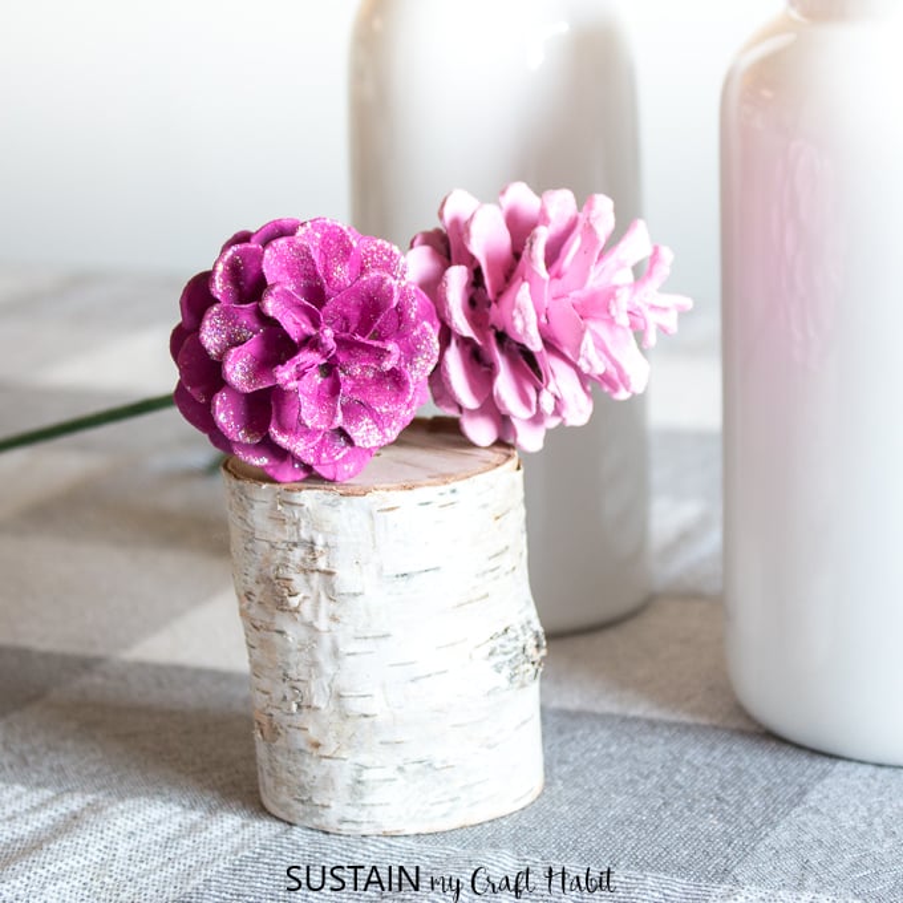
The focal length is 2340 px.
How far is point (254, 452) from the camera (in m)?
0.449
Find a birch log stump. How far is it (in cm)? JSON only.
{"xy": [391, 639], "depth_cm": 45.7}
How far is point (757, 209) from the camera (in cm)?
48.0
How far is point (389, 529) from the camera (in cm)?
45.0
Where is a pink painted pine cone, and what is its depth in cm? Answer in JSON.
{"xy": [538, 310], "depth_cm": 46.1}
